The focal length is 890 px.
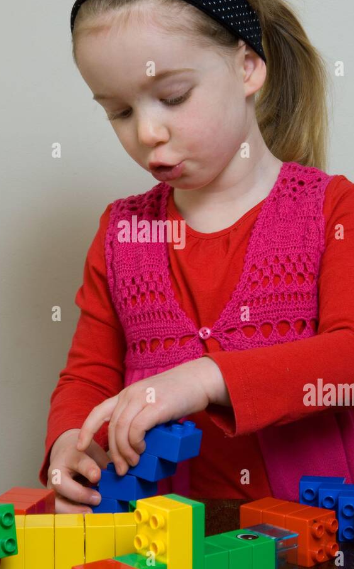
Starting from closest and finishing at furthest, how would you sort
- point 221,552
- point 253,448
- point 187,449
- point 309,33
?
1. point 221,552
2. point 187,449
3. point 253,448
4. point 309,33

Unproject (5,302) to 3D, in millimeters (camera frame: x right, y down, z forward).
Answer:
(-320, 33, 1651)

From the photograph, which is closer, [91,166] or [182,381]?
[182,381]

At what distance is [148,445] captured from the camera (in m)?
0.77

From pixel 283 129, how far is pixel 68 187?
509 mm

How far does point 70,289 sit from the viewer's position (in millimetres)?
1647

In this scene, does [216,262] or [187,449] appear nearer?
[187,449]

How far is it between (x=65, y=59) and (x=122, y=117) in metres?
0.64

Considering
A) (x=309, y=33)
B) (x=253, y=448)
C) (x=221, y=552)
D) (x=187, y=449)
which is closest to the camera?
(x=221, y=552)

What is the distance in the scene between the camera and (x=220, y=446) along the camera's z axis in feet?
3.46

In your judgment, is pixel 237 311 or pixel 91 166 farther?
pixel 91 166

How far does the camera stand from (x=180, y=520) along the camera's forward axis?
24.4 inches

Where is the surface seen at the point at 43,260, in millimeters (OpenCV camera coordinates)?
(-247, -45, 1641)

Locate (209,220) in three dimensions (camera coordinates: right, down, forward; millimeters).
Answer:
(41, -82, 1143)

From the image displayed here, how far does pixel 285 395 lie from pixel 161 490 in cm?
27

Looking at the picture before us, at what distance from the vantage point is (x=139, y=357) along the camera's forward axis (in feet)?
3.63

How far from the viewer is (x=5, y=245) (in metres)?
1.64

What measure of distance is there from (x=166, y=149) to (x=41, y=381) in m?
0.80

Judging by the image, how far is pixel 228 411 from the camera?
0.87m

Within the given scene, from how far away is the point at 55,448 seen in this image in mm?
1009

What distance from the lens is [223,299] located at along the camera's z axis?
109 centimetres

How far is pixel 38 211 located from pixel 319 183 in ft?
2.20

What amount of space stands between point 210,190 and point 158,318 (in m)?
0.18
